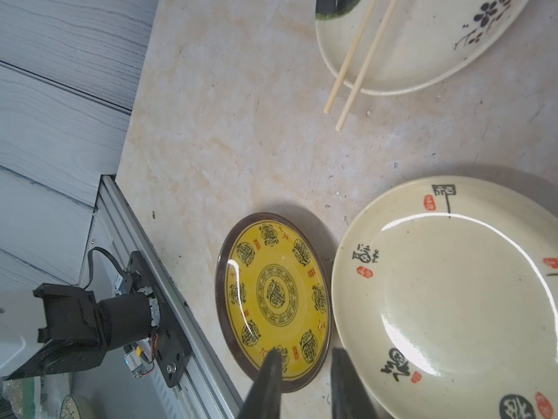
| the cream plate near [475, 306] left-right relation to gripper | Right |
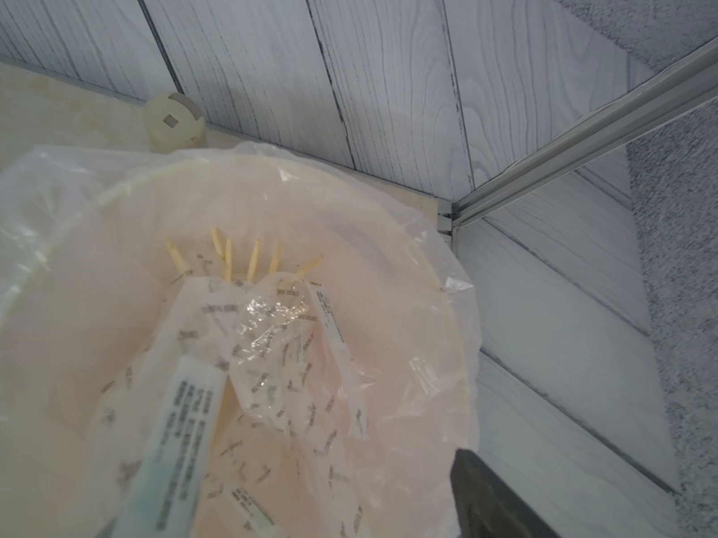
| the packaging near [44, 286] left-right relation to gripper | Left |
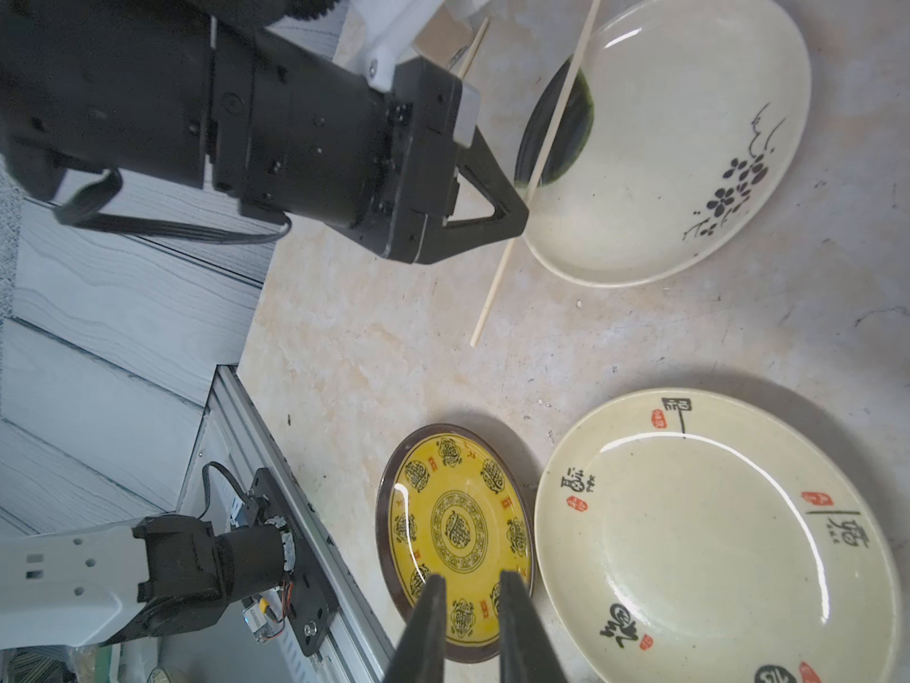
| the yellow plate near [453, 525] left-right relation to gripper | Left |
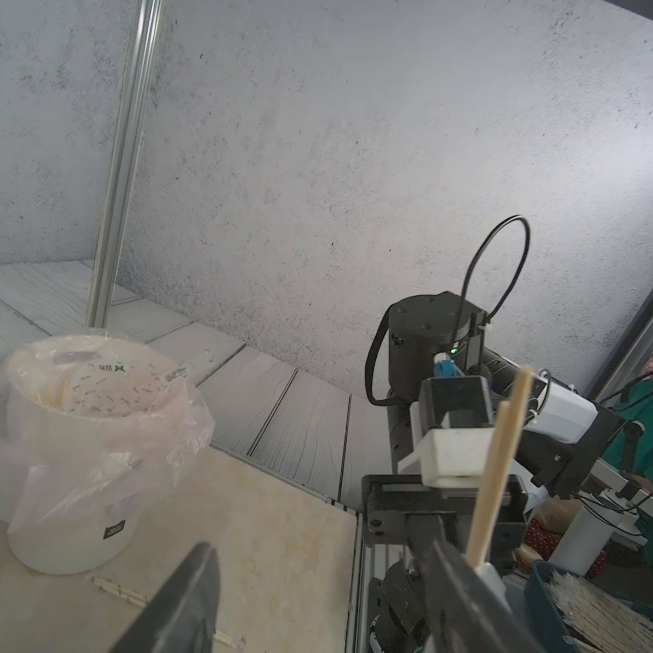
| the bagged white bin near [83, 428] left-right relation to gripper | Left |
